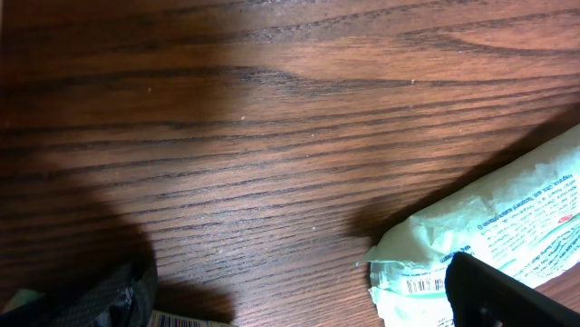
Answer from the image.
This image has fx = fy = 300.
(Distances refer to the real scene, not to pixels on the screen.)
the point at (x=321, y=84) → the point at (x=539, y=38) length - 3.4 inches.
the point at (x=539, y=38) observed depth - 4.2 inches.
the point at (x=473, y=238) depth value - 4.4 inches.
